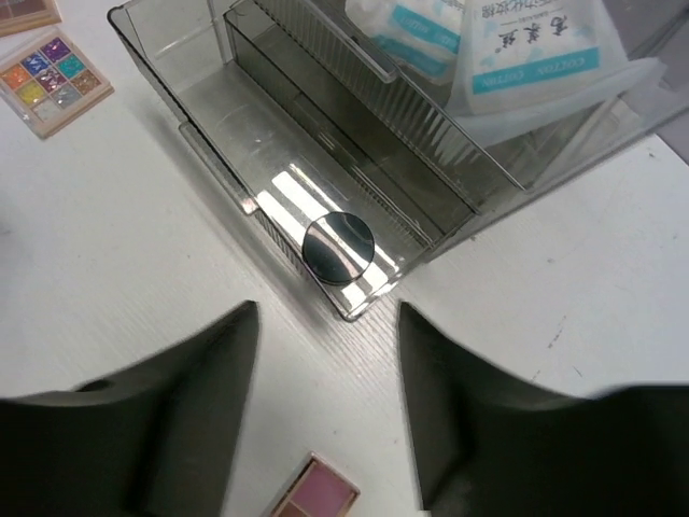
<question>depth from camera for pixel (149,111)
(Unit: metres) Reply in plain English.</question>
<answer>Seen from the camera, pixel (149,111) lies at a depth of 0.354 metres.</answer>
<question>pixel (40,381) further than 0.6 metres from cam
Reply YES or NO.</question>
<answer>NO</answer>
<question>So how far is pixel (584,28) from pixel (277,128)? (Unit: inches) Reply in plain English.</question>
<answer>Going straight from pixel (584,28) to pixel (277,128) covers 9.4 inches.</answer>
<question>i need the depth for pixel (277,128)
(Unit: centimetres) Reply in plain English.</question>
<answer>The distance from the camera to pixel (277,128) is 36.5 centimetres.</answer>
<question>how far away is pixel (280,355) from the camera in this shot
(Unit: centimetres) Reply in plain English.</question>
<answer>From where the picture was taken, pixel (280,355) is about 33.1 centimetres away.</answer>
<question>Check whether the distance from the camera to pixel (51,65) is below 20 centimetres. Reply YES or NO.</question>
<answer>NO</answer>
